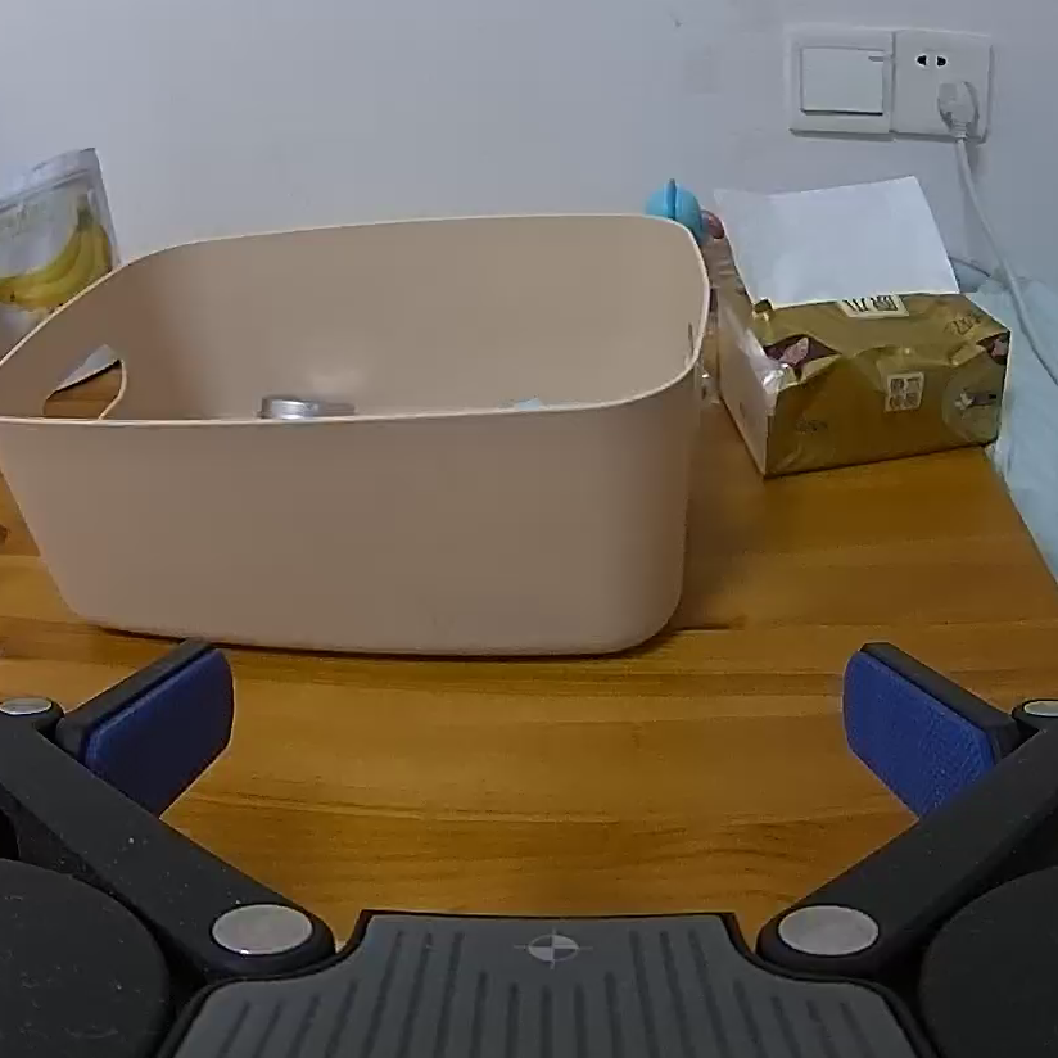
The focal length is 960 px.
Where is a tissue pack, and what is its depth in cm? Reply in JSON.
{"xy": [855, 380], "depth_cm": 43.4}
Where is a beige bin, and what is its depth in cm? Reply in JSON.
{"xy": [498, 497], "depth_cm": 30.6}
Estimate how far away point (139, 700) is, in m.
0.102
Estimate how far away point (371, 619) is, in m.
0.343
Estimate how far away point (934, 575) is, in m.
0.384
